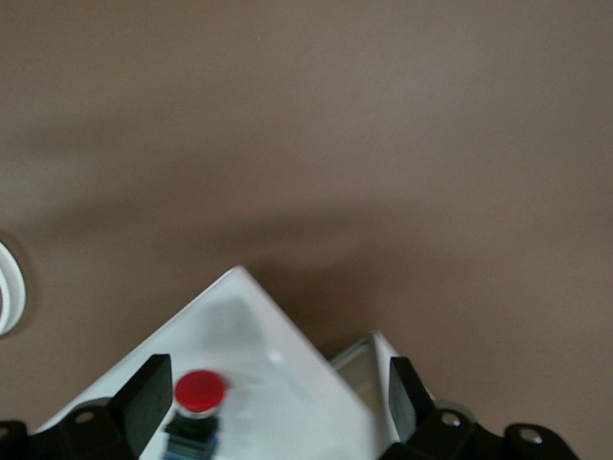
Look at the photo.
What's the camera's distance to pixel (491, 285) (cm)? 39.9cm
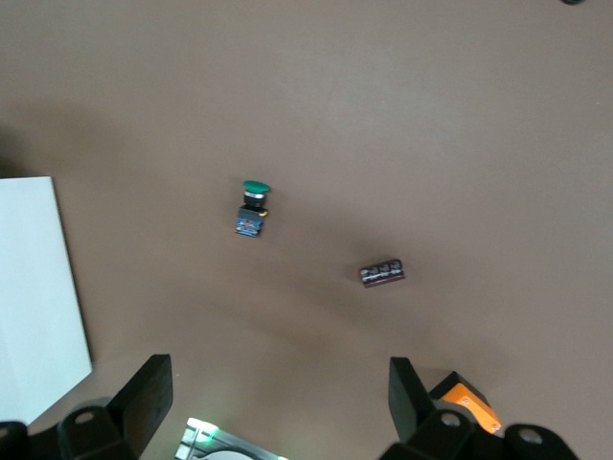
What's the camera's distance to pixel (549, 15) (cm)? 46.9cm
